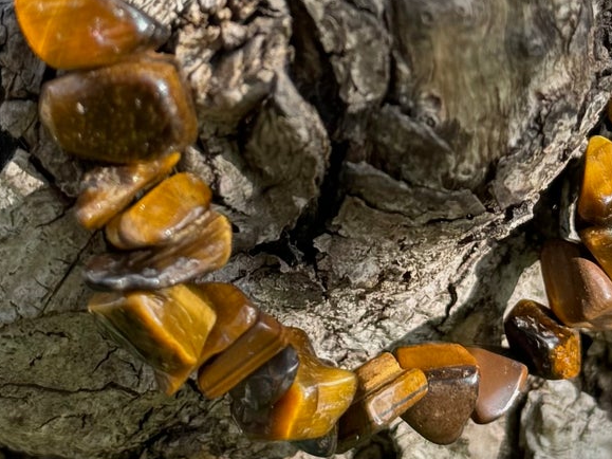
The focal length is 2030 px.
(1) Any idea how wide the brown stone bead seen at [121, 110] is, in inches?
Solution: 0.3 in
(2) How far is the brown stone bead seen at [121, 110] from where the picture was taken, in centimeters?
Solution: 16.4 cm
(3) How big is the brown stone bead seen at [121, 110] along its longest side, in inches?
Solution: 0.5 in
